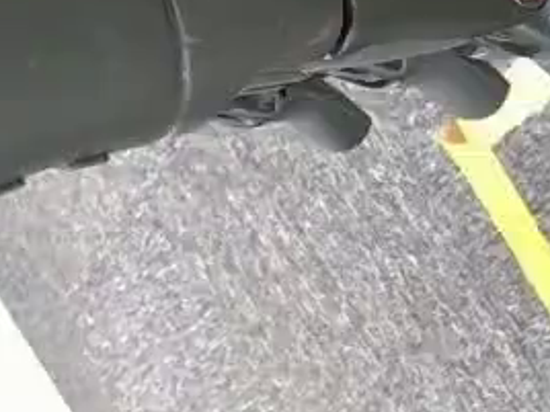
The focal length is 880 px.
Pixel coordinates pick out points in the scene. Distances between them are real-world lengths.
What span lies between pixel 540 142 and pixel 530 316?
0.17 meters

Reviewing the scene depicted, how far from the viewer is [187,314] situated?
1175 millimetres

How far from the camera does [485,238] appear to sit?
79.3 centimetres

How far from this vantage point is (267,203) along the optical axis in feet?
3.25

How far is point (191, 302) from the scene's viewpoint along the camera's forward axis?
115.9cm

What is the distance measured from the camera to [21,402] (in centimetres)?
160.9

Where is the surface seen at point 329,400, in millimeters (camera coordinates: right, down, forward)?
(65, 232, 1044)

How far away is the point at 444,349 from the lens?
0.88m

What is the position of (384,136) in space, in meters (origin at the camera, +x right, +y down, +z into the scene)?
(0.105, -0.065, 0.836)

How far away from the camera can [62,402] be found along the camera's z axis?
1628 millimetres

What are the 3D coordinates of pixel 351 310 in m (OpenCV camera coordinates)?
(0.084, 0.114, 0.959)

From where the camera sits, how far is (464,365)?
2.845 feet

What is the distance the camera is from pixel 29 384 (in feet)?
5.33

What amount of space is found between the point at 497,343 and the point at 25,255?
0.81m

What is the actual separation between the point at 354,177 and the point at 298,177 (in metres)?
0.08
